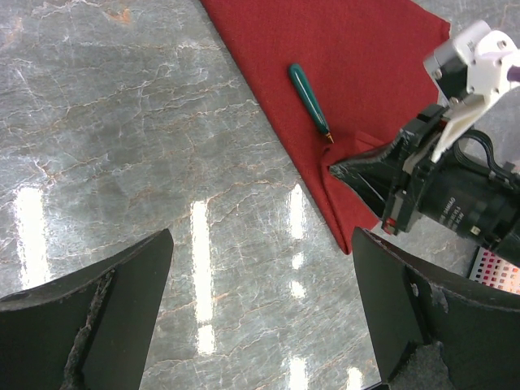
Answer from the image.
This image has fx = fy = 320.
**Question:** For alignment with the dark red napkin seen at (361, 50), would you move the gripper left or right?
**Answer:** right

**Question:** Would the dark red napkin remain out ahead of the end effector after it moves 56 cm forward? Yes or no?
**Answer:** no

